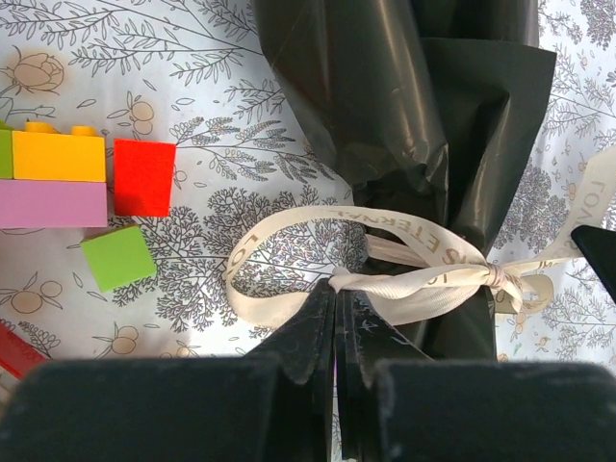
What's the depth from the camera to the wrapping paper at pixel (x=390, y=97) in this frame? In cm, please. 15 cm
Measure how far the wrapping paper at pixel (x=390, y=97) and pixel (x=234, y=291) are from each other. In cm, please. 14 cm
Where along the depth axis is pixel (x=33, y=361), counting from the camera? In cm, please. 19 cm
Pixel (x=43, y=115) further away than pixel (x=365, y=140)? yes
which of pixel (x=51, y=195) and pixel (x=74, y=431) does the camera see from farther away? pixel (x=51, y=195)
